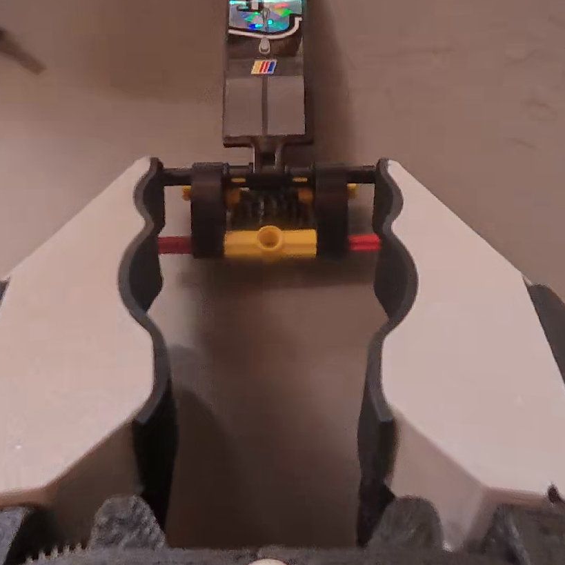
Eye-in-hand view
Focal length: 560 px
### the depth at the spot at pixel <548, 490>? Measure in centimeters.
roughly 6.7 centimeters

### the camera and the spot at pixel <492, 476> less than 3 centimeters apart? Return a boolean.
false

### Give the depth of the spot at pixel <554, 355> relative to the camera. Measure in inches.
roughly 3.2 inches

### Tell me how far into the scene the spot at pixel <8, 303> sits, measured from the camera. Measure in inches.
roughly 3.5 inches

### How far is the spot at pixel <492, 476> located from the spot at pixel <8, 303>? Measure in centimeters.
roughly 7.3 centimeters

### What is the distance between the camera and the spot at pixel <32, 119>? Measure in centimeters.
roughly 17.8 centimeters

